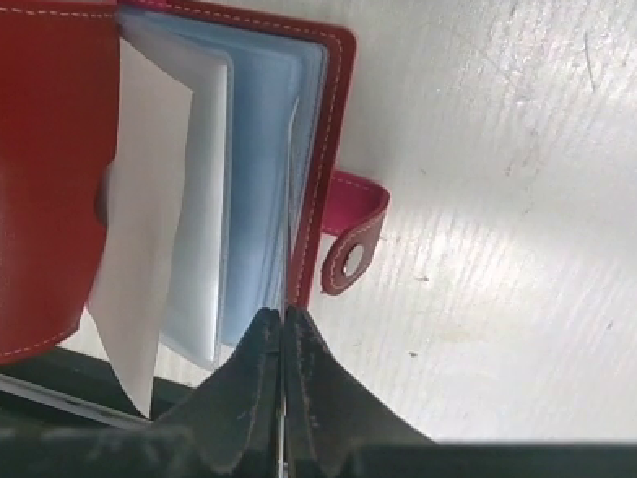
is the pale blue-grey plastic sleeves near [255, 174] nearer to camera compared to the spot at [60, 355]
yes
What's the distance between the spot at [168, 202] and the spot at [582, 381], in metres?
around 0.157 meters
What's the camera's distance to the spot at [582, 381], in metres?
around 0.229 meters
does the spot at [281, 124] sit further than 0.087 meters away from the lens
yes
